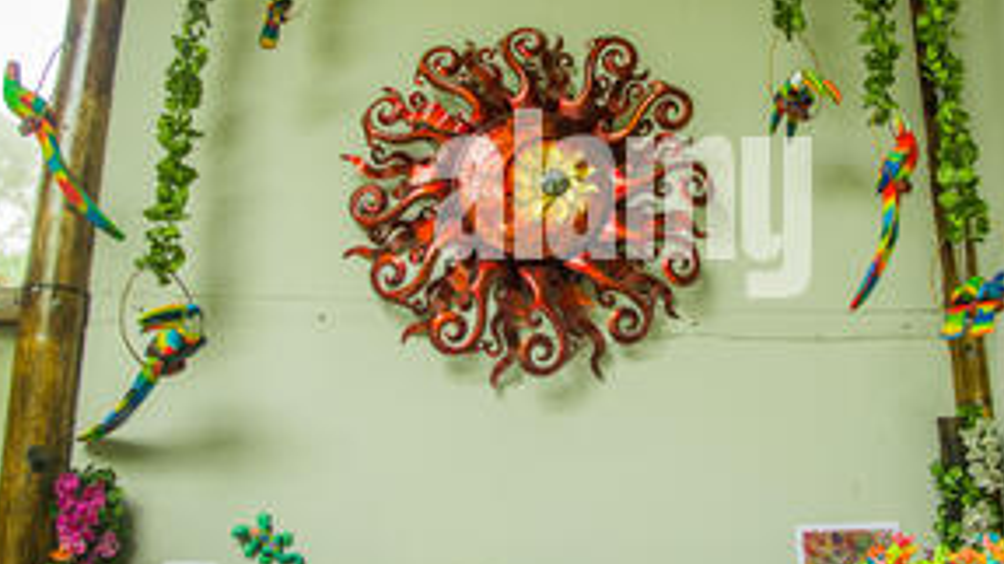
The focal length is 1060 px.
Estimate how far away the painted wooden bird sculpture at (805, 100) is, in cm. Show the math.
Edge pixels: (769, 130), (835, 84)
True size: about 32.1 cm
Apparent size = sqrt((835 - 769)^2 + (130 - 84)^2) = 80 px
Distance = focal length * true size / apparent size = 1060 * 32.1 / 80 = 425.3 cm
